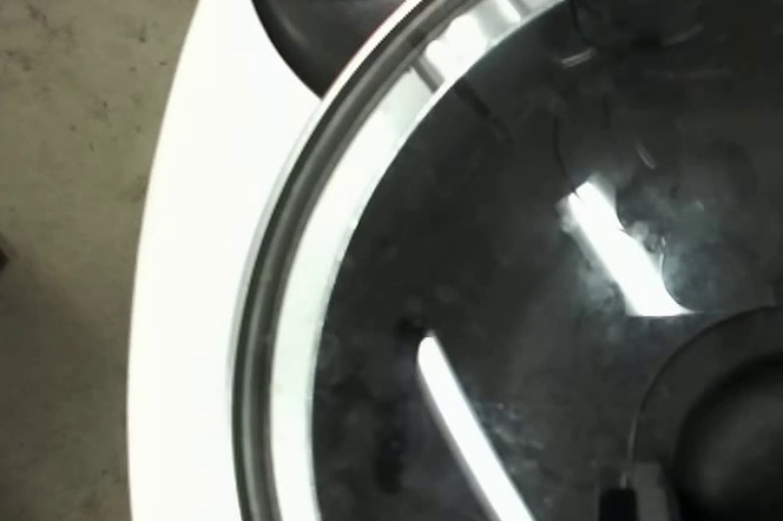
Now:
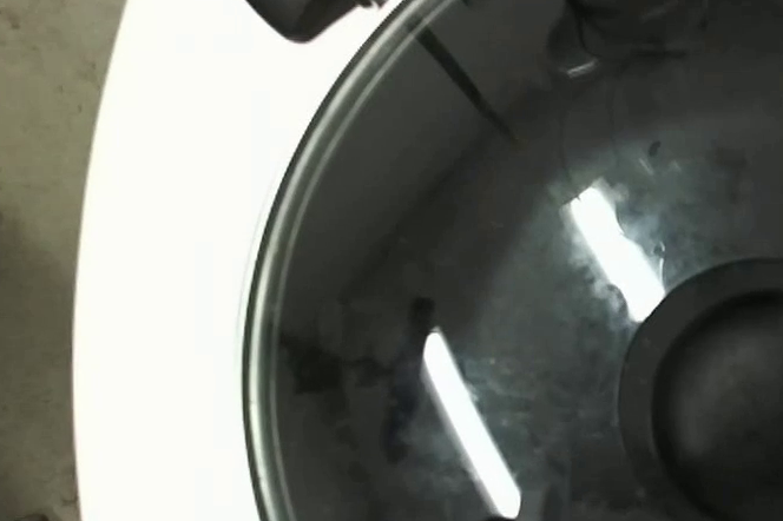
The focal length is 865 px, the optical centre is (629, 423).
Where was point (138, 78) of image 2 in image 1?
[188, 144]
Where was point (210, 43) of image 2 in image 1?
[258, 108]
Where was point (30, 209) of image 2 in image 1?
[44, 246]
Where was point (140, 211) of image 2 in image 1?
[192, 271]
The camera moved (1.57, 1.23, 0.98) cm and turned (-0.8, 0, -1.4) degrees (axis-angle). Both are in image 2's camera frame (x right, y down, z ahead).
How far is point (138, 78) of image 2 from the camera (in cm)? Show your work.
Same point in image 1: (188, 144)
Lens distortion: small
Corrected for the turn = (188, 144) rotated by (0.8, 0, 1.4) degrees = (193, 120)
Disparity in x = 193 − 138 = 55 px
Pixels from centre = 193 − 629 = -436 px
Depth = (focal length × move right − pixels from centre × move ahead) ÷ disparity = (865 × 1.57 − (-436) × 0.98) ÷ 55 = (1358.05 − (-427.28)) ÷ 55 = 1785.33 ÷ 55 = 32.5 cm
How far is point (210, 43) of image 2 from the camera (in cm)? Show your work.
Same point in image 1: (258, 108)
Lens distortion: small
Corrected for the turn = (258, 108) rotated by (0.8, 0, 1.4) degrees = (264, 85)
Disparity in x = 264 − 210 = 54 px
Pixels from centre = 264 − 629 = -365 px
Depth = (focal length × move right − pixels from centre × move ahead) ÷ disparity = (865 × 1.57 − (-365) × 0.98) ÷ 54 = (1358.05 − (-357.7)) ÷ 54 = 1715.75 ÷ 54 = 31.8 cm
